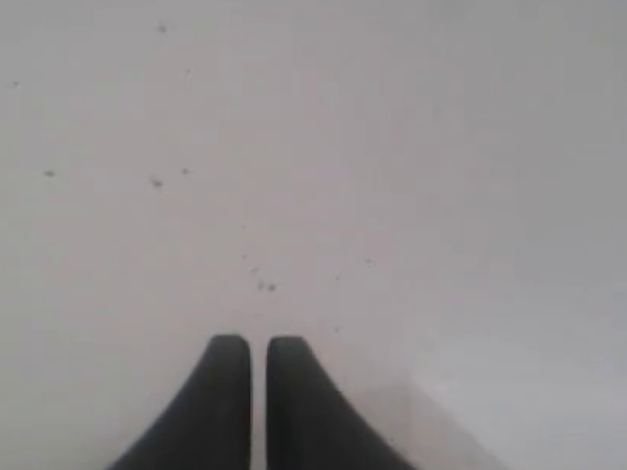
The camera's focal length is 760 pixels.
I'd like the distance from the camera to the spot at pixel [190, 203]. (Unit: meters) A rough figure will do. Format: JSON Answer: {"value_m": 0.65}
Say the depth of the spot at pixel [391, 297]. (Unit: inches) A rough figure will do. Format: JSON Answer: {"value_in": 27}
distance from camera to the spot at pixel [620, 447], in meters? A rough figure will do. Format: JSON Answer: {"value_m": 0.58}
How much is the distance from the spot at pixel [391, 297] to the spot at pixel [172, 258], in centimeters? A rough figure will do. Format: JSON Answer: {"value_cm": 20}
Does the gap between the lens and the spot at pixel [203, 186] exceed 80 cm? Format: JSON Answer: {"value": false}
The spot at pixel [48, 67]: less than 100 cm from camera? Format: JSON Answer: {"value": true}
